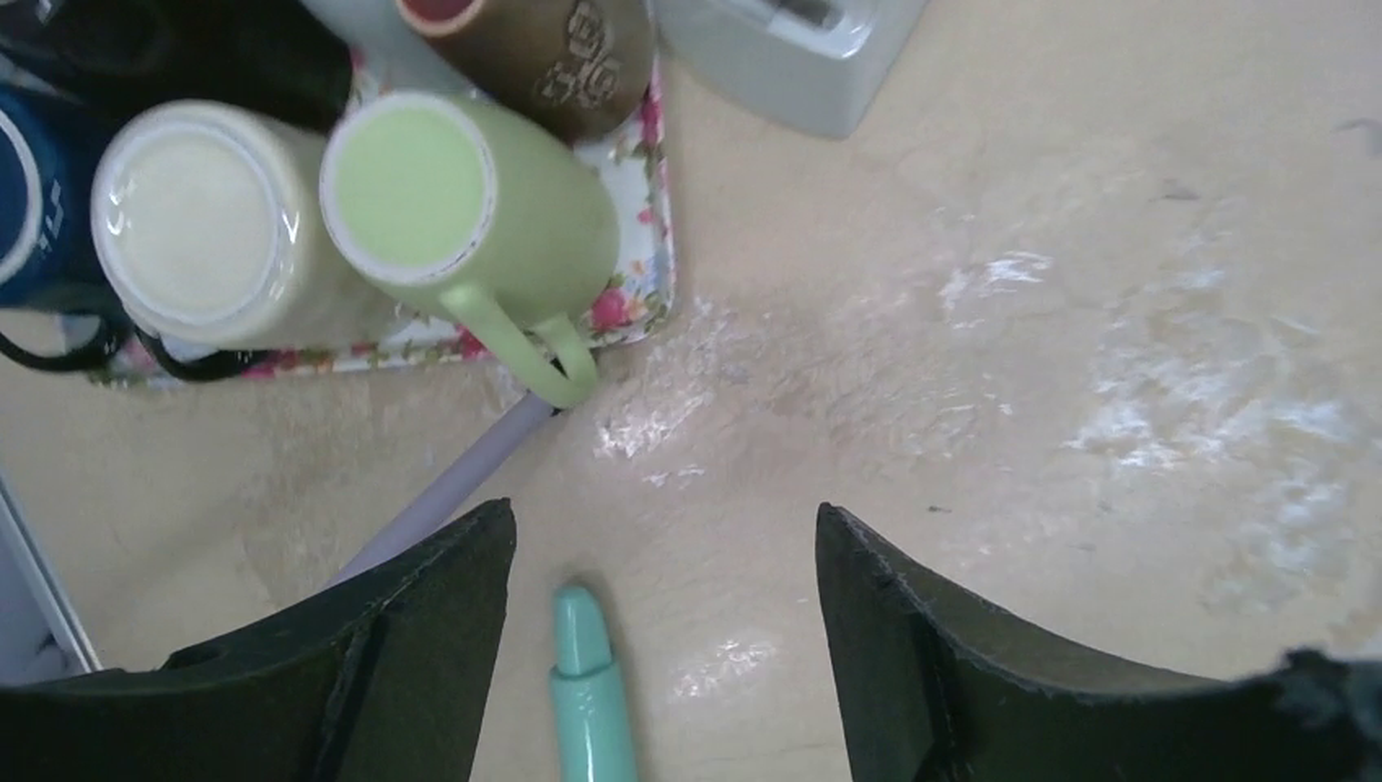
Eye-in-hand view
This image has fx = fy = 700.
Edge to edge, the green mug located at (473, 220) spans 75mm.
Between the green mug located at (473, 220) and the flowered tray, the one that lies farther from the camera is the flowered tray.
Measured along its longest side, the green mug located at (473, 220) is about 108mm.
